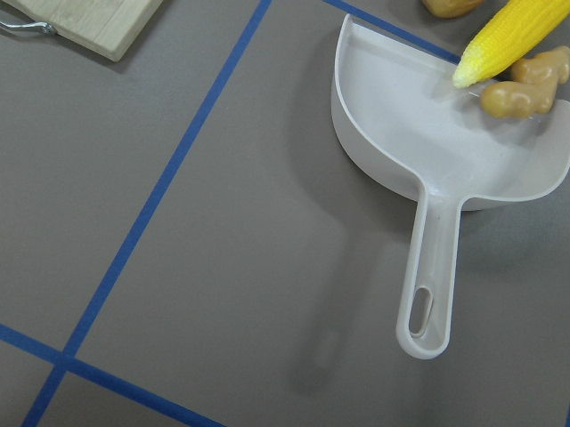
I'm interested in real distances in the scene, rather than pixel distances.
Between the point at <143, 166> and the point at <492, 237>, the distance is 31.2 centimeters.
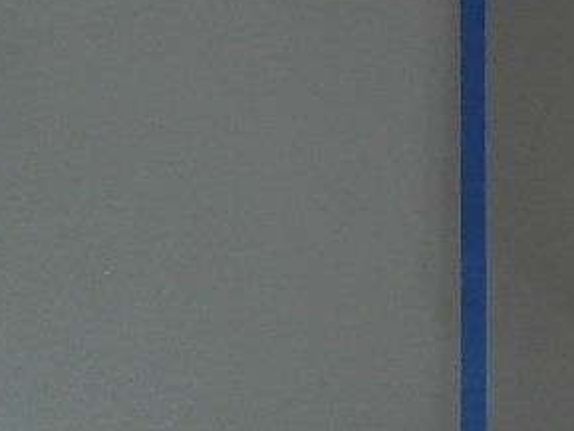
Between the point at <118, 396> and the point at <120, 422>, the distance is 1.1 centimeters.
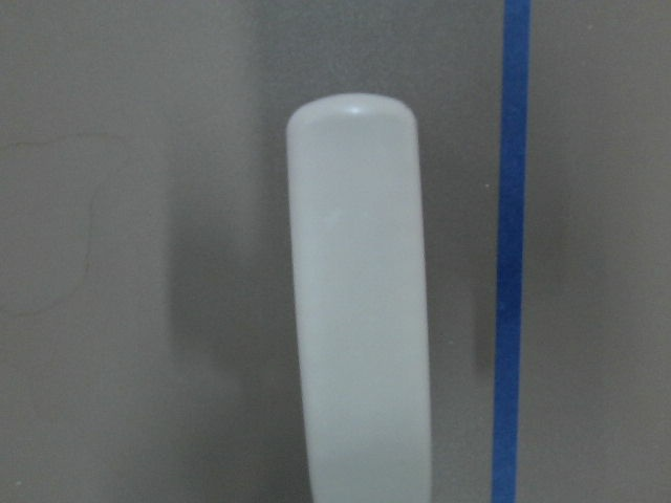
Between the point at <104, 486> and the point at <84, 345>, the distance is 6.1 centimeters.
